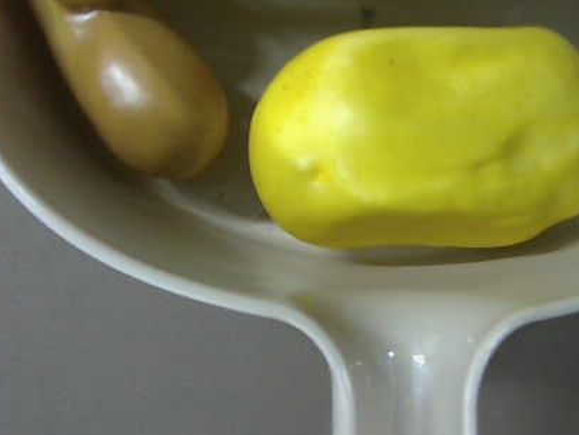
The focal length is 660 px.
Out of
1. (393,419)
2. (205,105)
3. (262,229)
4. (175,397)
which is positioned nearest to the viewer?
(393,419)

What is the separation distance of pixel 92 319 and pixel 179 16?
101mm

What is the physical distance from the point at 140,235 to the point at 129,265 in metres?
0.018

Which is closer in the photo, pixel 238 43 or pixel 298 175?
pixel 298 175

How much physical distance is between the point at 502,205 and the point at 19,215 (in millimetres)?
154

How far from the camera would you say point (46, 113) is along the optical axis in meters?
0.179

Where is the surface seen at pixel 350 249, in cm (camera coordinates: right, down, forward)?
(1.7, 0.9, 18.7)

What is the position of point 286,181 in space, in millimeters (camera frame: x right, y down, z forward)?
(-1, -9, 163)

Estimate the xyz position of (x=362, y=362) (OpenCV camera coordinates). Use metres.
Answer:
(0.016, 0.032, 0.146)

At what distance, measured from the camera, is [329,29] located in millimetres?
204

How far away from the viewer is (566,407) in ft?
0.695

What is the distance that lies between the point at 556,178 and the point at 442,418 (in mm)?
64

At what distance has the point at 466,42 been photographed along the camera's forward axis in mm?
158

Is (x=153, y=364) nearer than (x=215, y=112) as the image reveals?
No

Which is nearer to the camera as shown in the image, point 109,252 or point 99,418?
point 109,252

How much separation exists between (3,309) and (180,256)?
93mm

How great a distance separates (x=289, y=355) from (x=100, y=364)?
0.201 ft

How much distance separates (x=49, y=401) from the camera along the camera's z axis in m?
0.226

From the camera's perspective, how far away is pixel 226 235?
0.190m

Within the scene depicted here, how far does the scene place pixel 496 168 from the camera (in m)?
0.155

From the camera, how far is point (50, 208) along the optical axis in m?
0.154

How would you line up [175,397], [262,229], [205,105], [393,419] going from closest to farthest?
[393,419] → [205,105] → [262,229] → [175,397]

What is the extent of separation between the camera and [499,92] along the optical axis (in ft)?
0.507
